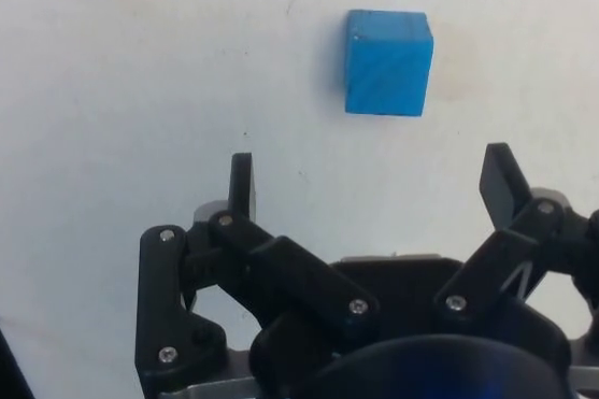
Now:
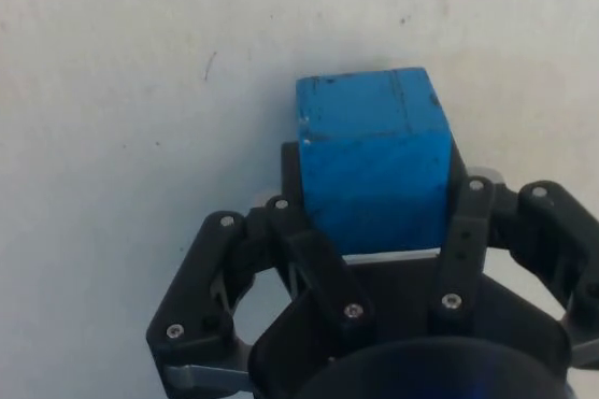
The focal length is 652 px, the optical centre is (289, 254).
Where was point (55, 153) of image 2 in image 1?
[176, 49]
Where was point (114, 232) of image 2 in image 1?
[201, 113]
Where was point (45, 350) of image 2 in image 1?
[131, 197]
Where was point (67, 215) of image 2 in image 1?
[172, 96]
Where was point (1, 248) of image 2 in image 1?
[121, 114]
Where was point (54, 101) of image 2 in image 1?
[184, 13]
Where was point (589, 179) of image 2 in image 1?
[527, 120]
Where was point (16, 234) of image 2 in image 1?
[134, 105]
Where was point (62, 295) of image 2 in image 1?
[154, 156]
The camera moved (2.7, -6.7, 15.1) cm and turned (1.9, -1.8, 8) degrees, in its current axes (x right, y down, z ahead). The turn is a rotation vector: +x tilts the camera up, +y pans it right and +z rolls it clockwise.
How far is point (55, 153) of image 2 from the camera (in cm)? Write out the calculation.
Match in image 1: (176, 49)
Lens distortion: small
Without the rotation = (176, 49) rotated by (-1.9, 1.8, -8) degrees = (172, 89)
Parallax in x = 172 - 55 = 117 px
Pixels from centre = 172 - 289 = -117 px
Depth = (focal length * move right - pixels from centre * move ahead) / parallax = (652 * 2.7 - (-117) * 15.1) / 117 = (1760.4 - (-1766.7)) / 117 = 3527.1 / 117 = 30.1 cm
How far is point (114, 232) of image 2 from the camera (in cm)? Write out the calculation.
Match in image 1: (201, 113)
Lens distortion: small
Without the rotation = (201, 113) rotated by (-1.9, 1.8, -8) degrees = (205, 148)
Parallax in x = 205 - 114 = 91 px
Pixels from centre = 205 - 289 = -84 px
Depth = (focal length * move right - pixels from centre * move ahead) / parallax = (652 * 2.7 - (-84) * 15.1) / 91 = (1760.4 - (-1268.4)) / 91 = 3028.8 / 91 = 33.3 cm
